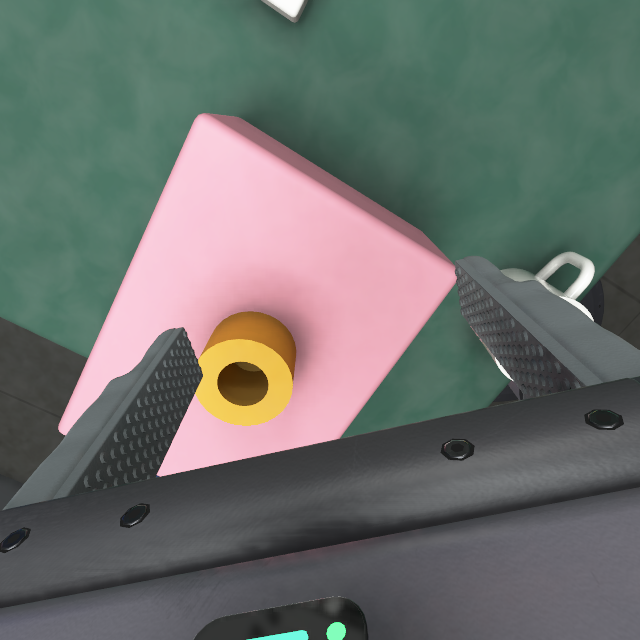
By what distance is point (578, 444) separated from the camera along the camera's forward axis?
2.42 inches

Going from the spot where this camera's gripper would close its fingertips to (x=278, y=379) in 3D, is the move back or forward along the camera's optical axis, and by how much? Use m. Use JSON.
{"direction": "forward", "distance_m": 0.131}

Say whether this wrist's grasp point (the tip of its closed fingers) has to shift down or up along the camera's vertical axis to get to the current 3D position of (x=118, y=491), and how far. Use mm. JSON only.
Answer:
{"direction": "down", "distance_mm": 29}

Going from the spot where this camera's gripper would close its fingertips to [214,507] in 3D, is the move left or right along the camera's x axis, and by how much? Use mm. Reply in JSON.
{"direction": "left", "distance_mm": 17}

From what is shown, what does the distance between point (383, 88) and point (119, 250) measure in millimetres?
307

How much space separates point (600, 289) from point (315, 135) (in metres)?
0.819

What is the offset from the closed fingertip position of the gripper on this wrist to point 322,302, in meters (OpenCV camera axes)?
(0.001, -0.014, 0.162)

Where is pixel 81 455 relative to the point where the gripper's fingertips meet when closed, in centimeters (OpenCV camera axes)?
(-6.0, 3.3, -7.3)

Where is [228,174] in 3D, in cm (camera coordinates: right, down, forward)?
(-6.3, -9.9, 31.1)

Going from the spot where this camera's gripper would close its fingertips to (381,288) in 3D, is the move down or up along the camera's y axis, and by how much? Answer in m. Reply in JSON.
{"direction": "up", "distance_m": 0.024}

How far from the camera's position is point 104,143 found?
43.4 centimetres

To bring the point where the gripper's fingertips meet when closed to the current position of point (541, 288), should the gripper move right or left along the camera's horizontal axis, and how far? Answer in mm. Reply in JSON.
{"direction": "right", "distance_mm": 64}

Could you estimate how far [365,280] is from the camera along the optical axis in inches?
13.40

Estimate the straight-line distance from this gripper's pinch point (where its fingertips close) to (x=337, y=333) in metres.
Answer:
0.173

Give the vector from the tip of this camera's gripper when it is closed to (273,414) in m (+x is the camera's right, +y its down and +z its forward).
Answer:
(-0.034, 0.068, 0.142)

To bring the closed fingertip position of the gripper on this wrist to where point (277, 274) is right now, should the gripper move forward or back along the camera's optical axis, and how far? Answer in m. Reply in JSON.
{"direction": "forward", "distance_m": 0.153}

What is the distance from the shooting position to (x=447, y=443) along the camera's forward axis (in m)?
0.068

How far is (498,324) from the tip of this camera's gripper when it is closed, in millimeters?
72

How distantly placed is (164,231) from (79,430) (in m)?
0.227

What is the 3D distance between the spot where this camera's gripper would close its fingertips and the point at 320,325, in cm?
16.9
